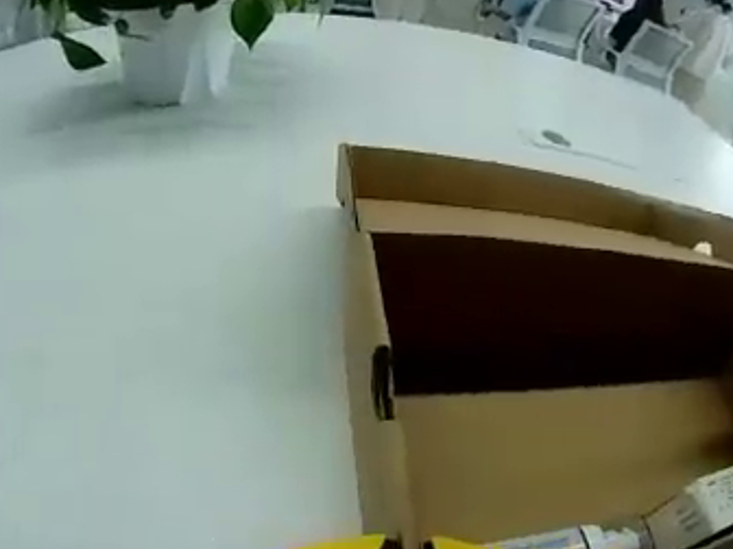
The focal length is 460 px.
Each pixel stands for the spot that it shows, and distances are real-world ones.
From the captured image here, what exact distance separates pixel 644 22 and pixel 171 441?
3126 mm

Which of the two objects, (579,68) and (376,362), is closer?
(376,362)

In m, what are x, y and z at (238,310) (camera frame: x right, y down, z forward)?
(-0.078, 0.021, 0.274)

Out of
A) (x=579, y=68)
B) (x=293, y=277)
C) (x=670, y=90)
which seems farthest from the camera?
(x=670, y=90)

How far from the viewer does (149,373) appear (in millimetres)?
233

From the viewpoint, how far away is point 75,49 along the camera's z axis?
44.4 centimetres

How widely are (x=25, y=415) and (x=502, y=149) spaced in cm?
50.6

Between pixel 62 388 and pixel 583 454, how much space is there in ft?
0.983

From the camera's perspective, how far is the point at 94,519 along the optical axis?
0.168 metres

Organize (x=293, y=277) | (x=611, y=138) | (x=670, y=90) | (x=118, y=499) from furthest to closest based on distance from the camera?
(x=670, y=90)
(x=611, y=138)
(x=293, y=277)
(x=118, y=499)

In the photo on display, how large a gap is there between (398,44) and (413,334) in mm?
713

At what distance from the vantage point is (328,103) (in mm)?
521

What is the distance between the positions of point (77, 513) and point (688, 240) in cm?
47.4

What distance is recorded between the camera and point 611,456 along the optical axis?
220mm

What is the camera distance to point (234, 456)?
0.205 meters

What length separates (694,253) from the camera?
301 mm

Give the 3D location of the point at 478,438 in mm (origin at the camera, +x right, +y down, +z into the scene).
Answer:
(58, 85, 223)

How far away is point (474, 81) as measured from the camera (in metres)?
0.672

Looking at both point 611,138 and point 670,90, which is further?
point 670,90

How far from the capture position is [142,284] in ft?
0.922

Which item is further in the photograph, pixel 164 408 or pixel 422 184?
pixel 422 184

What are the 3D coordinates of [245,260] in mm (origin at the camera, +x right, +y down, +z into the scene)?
(-83, -11, 307)

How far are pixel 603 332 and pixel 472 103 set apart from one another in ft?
1.432
